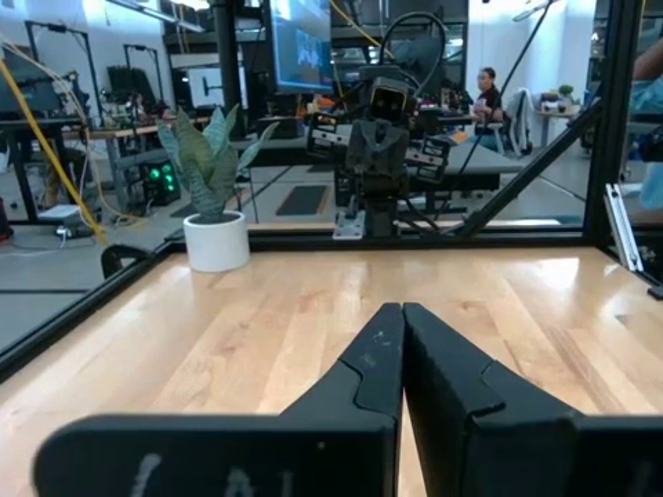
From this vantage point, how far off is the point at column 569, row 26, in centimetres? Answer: 423.0 centimetres.
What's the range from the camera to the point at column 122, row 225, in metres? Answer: 4.205 metres.
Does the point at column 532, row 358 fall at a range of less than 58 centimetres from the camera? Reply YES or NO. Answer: YES.
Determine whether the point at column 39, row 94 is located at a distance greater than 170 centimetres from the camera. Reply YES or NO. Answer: YES.
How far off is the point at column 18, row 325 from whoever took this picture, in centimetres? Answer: 253.7 centimetres.
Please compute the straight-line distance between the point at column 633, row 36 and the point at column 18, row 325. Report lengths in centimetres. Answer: 296.2 centimetres.
